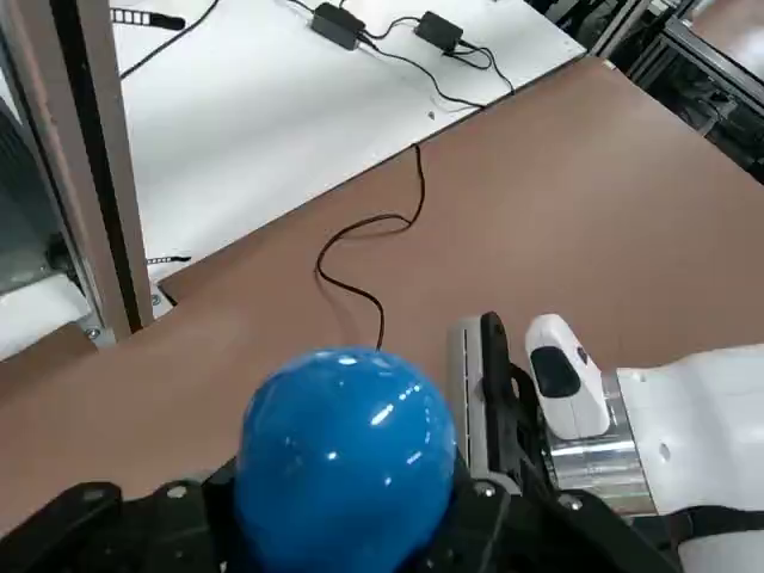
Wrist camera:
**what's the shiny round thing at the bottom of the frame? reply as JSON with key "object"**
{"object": "blue ball"}

**Distance from the end of the fingers to the spot at <344, 458>, please.**
58 millimeters

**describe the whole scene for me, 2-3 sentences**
A shiny blue ball sits at the black gripper in the foreground, above a brown work surface. Behind it is a white surface with black cables and small black boxes on it, and a metal frame post stands at the left. Part of a white and silver robot arm comes in from the right.

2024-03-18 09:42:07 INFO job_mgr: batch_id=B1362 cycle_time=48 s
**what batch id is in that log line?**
B1362

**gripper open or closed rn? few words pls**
Partly open, around a ball

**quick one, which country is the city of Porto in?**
Porto is in Portugal.

